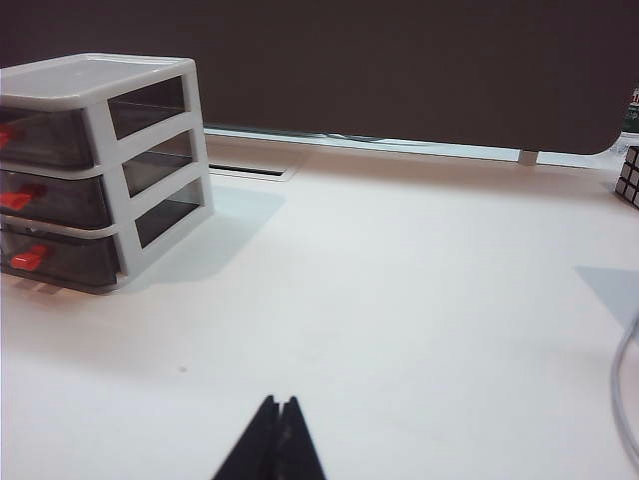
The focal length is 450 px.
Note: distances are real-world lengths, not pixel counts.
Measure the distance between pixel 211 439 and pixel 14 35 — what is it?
2.587 ft

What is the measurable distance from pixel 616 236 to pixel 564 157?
0.207 meters

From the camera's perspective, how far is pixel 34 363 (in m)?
0.312

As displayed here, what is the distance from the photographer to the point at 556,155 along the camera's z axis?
64.3 centimetres

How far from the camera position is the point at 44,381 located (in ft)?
0.977

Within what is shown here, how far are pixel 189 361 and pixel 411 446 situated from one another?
0.518ft

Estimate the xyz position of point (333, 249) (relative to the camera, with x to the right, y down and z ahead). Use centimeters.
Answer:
(0.9, 1.1, 44.8)

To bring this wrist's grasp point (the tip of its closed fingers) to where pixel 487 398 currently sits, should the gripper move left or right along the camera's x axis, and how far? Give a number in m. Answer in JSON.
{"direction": "right", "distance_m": 0.113}

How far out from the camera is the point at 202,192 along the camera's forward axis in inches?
18.54

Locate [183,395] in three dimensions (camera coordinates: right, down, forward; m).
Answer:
(-0.091, 0.100, 0.291)

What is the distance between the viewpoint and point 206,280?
399 mm

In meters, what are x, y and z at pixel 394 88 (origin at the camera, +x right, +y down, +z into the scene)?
(0.092, -0.199, 0.603)

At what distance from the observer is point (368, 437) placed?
10.49 inches

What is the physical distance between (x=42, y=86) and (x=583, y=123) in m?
0.572

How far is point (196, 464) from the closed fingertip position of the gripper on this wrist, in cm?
18.7

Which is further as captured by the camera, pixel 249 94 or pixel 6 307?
pixel 249 94

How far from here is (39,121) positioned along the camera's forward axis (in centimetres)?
31.1

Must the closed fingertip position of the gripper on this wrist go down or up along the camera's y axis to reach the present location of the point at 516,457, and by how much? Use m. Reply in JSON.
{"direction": "down", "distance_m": 0.086}

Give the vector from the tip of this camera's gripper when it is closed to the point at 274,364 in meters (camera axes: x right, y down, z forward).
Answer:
(-0.027, 0.050, 0.219)

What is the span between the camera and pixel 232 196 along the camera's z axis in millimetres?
549

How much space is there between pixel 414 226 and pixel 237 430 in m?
0.296

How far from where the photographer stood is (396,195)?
0.560 metres

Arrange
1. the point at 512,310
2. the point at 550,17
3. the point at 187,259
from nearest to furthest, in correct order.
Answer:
the point at 512,310 < the point at 187,259 < the point at 550,17

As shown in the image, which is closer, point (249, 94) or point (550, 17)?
point (550, 17)

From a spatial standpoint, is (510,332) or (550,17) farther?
(550,17)

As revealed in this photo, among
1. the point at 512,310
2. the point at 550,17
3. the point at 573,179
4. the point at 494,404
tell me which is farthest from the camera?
the point at 573,179

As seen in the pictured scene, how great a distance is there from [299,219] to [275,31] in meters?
0.281
